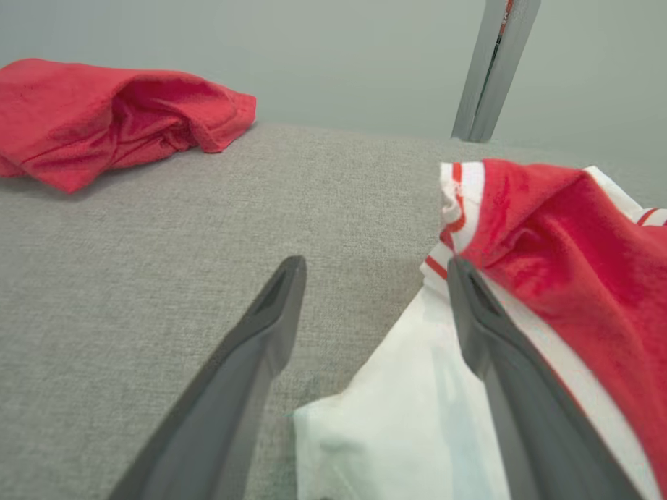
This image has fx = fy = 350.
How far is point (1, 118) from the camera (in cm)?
19.7
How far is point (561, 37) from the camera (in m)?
0.529
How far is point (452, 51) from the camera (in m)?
0.543
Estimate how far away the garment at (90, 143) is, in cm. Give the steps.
Physical span ≈ 7.2 cm
Edge pixels: (87, 185), (97, 67)
Span in the image = sqrt((97 - 87)^2 + (185 - 67)^2) = 118 px
Distance = focal length * physical span / span in the image = 350 * 7.2 / 118 = 21.4 cm
